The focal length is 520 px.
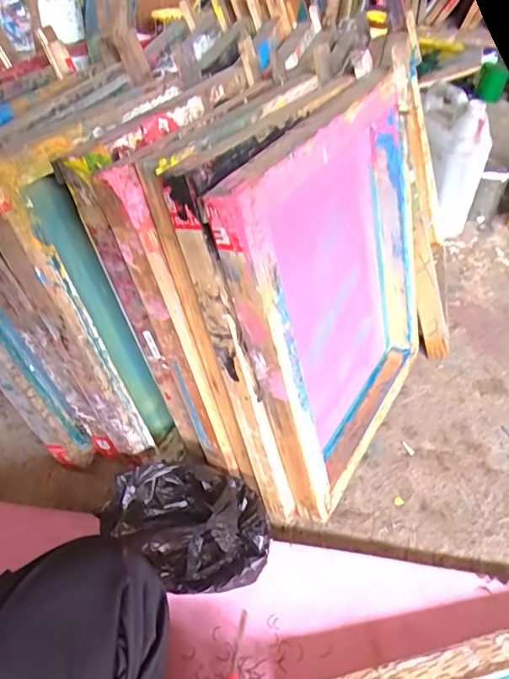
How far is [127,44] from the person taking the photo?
64.0cm

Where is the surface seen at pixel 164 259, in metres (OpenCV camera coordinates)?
(-0.093, -0.082, 0.536)

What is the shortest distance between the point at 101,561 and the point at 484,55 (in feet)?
6.986

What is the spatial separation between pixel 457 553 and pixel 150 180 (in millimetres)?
595

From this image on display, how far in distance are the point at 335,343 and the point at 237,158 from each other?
0.315m

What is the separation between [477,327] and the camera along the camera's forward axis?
1006mm

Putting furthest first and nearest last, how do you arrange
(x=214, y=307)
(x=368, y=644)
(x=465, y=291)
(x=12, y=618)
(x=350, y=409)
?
(x=465, y=291), (x=350, y=409), (x=368, y=644), (x=214, y=307), (x=12, y=618)

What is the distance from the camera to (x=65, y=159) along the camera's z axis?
49.9 centimetres

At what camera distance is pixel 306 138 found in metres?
0.500

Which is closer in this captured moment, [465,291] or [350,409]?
[350,409]

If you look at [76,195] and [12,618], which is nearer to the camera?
[12,618]

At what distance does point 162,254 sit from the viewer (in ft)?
1.776

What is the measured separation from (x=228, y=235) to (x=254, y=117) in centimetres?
19.6

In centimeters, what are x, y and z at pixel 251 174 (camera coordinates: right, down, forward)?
(-0.3, -14.1, 44.4)

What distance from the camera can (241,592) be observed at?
23.90 inches

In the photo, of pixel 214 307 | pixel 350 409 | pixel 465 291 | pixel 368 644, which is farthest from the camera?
pixel 465 291

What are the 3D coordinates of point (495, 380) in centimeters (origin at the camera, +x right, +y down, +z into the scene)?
(42.3, 7.2, 90.7)

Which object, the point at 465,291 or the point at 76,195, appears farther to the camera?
the point at 465,291

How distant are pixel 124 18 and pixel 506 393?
0.862 metres

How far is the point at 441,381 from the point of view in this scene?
903mm

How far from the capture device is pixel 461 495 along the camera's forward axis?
740 millimetres

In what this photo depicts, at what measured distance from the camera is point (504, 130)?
1.775 metres

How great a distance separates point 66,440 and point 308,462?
1.064 ft
